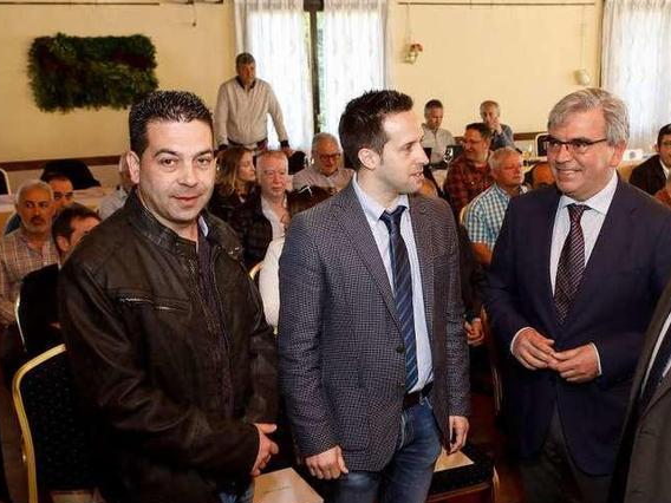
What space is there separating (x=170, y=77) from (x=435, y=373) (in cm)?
742

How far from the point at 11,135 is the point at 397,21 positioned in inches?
200

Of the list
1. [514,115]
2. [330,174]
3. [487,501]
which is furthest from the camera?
[514,115]

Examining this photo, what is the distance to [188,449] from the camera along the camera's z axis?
156 cm

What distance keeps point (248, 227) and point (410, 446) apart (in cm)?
243

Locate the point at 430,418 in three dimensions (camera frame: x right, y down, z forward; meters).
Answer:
(0.28, 0.49, 2.11)

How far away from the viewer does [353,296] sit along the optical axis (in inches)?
76.1

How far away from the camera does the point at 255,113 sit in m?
8.35

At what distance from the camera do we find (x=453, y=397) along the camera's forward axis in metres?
2.19

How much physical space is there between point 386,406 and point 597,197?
88cm

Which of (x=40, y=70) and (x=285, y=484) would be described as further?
(x=40, y=70)

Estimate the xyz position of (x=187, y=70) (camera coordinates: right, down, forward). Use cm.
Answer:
(-180, -220, 875)

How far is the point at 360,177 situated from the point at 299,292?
36cm

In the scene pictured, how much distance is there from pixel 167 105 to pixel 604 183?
4.25 ft

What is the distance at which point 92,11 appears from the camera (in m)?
8.30

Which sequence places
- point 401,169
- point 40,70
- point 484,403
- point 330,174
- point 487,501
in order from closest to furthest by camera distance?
1. point 401,169
2. point 487,501
3. point 484,403
4. point 330,174
5. point 40,70

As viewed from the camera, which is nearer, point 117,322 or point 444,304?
point 117,322

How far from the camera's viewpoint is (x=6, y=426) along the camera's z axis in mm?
4012

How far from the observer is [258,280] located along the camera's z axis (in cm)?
330

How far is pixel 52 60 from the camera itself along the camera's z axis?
26.9 ft

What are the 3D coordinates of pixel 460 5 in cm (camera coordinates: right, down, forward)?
(170, -336, 991)

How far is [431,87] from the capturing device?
1002cm

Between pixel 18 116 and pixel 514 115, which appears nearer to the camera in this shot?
pixel 18 116
